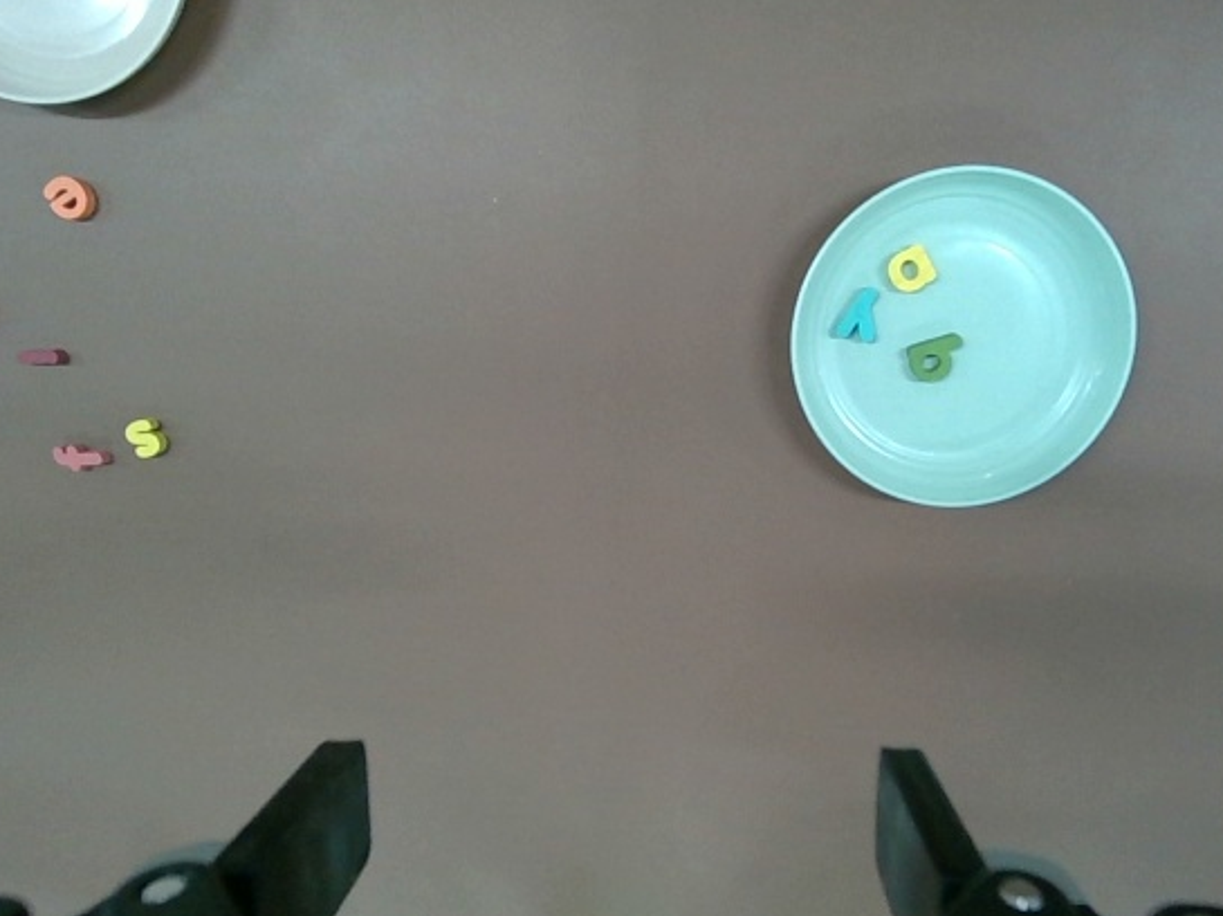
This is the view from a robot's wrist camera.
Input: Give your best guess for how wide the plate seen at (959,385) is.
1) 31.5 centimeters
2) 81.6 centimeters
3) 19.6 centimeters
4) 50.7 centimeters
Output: 3)
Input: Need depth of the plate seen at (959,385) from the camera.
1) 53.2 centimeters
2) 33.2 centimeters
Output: 1)
